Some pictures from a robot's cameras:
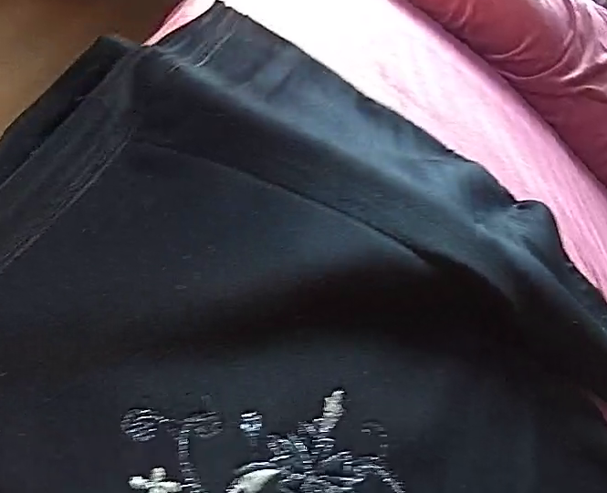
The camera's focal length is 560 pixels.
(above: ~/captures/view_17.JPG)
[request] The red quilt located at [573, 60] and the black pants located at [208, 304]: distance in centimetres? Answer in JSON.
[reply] {"value_cm": 108.0}
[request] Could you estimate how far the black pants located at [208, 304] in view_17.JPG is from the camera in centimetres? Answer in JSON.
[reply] {"value_cm": 18.8}
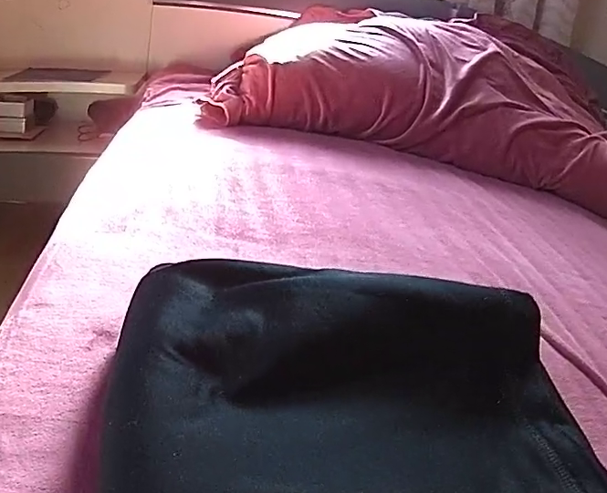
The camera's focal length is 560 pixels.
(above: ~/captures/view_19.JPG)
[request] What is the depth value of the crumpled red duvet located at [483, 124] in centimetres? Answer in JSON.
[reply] {"value_cm": 113.9}
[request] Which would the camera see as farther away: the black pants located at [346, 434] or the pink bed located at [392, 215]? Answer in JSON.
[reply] {"value": "pink bed"}
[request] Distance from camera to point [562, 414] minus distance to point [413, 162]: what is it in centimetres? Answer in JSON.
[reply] {"value_cm": -75.4}
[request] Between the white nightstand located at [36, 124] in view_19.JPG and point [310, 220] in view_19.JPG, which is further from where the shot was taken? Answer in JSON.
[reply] {"value": "white nightstand located at [36, 124] in view_19.JPG"}
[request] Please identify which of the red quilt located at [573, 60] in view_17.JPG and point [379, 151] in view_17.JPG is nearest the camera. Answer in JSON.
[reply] {"value": "point [379, 151] in view_17.JPG"}
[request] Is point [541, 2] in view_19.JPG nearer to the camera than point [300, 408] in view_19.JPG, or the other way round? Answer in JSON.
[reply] {"value": "point [300, 408] in view_19.JPG"}
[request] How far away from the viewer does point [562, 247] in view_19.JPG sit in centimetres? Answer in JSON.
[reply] {"value_cm": 87.5}
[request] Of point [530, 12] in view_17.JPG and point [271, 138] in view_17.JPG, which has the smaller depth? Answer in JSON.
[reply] {"value": "point [271, 138] in view_17.JPG"}
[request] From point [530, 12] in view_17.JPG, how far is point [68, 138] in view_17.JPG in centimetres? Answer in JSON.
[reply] {"value_cm": 100.4}
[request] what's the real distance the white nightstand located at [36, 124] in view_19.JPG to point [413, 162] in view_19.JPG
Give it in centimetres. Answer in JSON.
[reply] {"value_cm": 110.6}
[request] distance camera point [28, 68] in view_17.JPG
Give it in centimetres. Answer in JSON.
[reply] {"value_cm": 96.9}
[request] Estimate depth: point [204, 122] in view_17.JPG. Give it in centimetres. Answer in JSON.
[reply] {"value_cm": 25.0}
